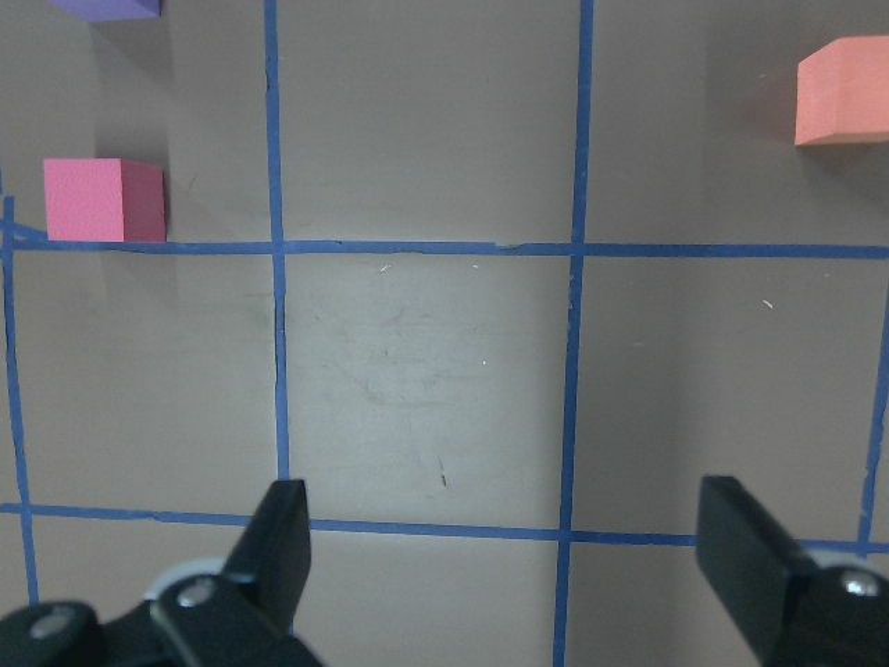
**Question:** Of the orange block at column 843, row 77 or the pinkish-red block at column 100, row 198, which one would someone be wrong to call the one on the right in this photo? Format: JSON
**Answer:** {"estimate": "the pinkish-red block"}

**Question:** Of the two sideways gaps around the pinkish-red block at column 100, row 198, is the gap to the left border the smaller one? Format: JSON
**Answer:** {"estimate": "yes"}

**Question:** Someone who gets it right says the orange block at column 843, row 77 is on which side of the gripper in the camera view, left or right? Format: JSON
**Answer:** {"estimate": "right"}

